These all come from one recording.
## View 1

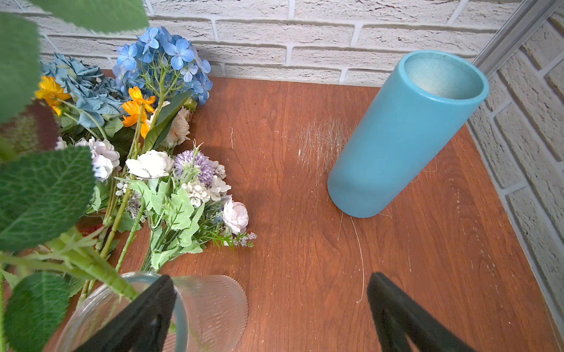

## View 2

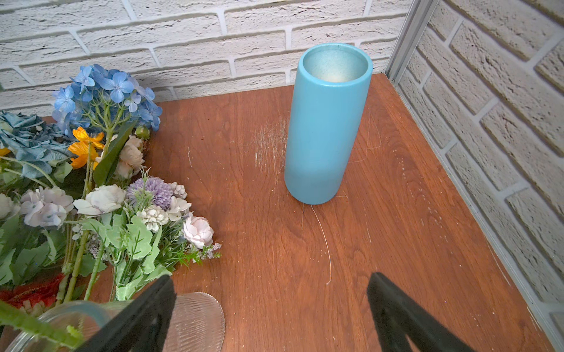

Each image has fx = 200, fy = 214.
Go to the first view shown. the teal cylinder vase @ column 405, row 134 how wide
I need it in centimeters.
8.0cm
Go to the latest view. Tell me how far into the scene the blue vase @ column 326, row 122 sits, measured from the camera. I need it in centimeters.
20.3cm
